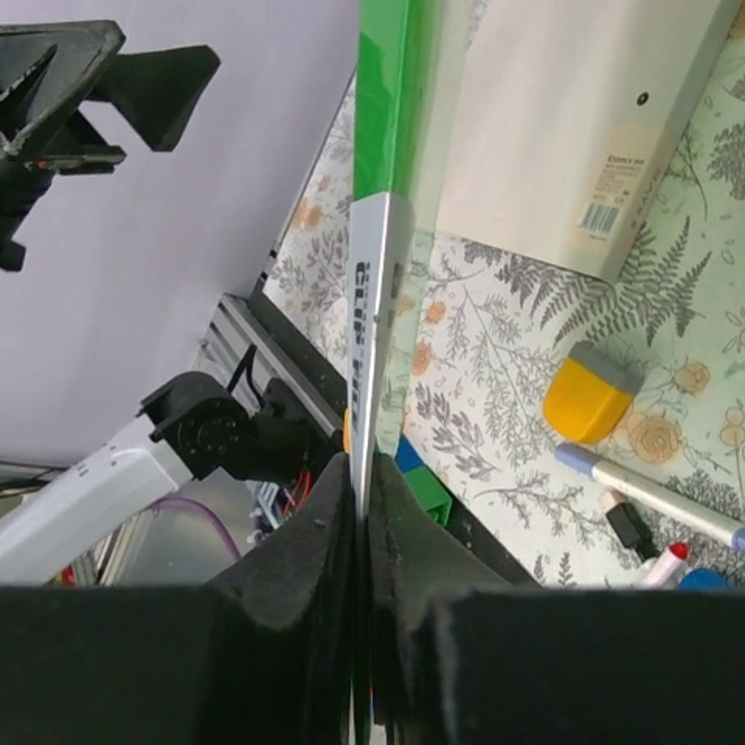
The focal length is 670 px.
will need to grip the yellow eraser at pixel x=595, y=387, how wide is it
I'd put it at 4.4 cm.

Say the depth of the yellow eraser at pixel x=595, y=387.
I'd estimate 38.8 cm.

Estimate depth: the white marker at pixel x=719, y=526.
Roughly 32.9 cm.

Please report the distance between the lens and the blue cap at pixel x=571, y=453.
Estimated at 40.6 cm.

